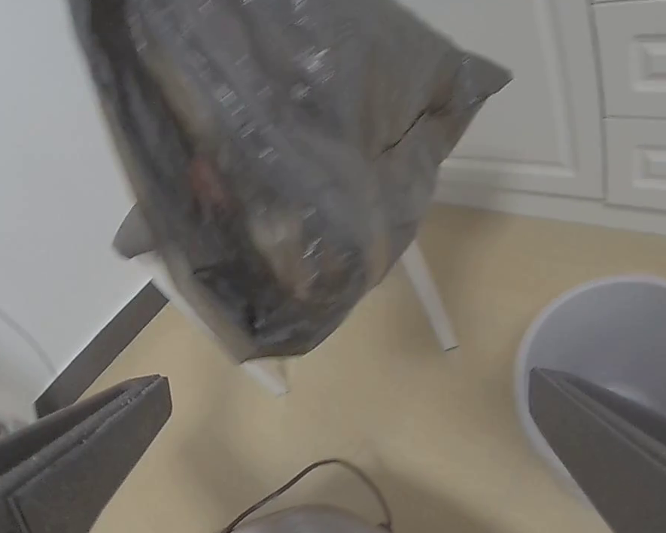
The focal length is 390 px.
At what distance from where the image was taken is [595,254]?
650mm

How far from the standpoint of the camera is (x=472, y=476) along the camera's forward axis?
0.532 meters

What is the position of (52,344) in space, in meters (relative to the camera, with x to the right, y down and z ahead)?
(-0.803, 0.256, 0.995)

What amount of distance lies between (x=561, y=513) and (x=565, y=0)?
68.2cm

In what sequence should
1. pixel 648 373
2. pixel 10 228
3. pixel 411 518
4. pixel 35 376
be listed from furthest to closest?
pixel 35 376 > pixel 10 228 > pixel 411 518 > pixel 648 373

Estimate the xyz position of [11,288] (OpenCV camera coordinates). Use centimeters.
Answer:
(-84.6, 9.7, 86.9)

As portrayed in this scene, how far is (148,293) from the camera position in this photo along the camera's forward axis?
3.782 ft

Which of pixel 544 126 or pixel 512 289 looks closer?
pixel 544 126

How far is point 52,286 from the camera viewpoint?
0.949 metres

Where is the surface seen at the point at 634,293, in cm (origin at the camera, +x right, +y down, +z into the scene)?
(32.8, 4.4, 36.6)

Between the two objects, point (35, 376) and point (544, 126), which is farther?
point (35, 376)

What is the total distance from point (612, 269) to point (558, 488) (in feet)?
1.256

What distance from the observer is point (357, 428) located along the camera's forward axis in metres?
0.666

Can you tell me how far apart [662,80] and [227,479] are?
967mm

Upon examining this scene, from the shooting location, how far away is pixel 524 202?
75.2 cm

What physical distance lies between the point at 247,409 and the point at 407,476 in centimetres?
36.3

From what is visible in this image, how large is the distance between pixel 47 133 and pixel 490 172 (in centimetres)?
105.7

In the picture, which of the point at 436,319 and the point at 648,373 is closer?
the point at 648,373

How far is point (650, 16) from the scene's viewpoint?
338mm

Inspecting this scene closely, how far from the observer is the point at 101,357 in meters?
1.097

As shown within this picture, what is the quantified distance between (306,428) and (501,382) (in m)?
0.350

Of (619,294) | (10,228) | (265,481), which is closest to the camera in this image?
(619,294)

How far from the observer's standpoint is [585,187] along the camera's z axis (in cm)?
62.2
